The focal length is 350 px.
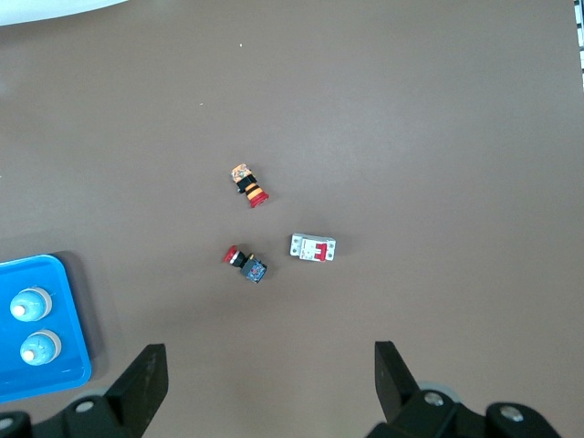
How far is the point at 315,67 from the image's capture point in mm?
638

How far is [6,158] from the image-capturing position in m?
0.66

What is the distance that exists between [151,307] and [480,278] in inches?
25.21

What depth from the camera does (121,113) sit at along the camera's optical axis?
0.65 metres

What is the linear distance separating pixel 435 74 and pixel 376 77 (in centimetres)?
10.8

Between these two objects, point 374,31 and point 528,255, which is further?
point 528,255

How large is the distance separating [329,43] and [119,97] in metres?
0.40

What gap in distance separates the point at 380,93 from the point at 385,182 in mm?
163

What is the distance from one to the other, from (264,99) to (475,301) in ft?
1.83

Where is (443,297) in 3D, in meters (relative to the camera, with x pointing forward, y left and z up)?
(0.682, -0.291, -0.150)

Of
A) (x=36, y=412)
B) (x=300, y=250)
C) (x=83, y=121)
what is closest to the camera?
(x=300, y=250)

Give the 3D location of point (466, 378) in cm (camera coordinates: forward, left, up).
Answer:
(69.9, -34.5, -31.5)

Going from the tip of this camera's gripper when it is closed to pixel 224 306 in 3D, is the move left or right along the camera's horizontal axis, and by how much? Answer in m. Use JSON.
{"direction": "left", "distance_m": 0.125}

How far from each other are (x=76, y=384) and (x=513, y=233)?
891mm

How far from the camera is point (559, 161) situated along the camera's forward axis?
0.65m

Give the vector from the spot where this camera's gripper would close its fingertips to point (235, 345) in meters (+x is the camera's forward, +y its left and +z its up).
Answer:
(0.532, 0.104, -0.187)

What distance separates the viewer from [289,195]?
663 millimetres

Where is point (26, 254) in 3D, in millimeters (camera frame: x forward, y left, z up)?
(678, 518, -65)

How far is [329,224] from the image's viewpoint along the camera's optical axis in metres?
0.67

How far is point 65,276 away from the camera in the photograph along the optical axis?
0.65 m

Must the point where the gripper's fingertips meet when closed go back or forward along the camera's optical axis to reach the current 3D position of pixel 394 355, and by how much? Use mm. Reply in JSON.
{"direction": "back", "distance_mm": 31}

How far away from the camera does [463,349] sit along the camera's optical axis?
69.2 cm

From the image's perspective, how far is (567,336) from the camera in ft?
2.26

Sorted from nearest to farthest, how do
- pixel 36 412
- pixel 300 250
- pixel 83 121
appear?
1. pixel 300 250
2. pixel 83 121
3. pixel 36 412

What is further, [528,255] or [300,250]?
[528,255]

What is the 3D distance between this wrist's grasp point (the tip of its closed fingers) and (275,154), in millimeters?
525
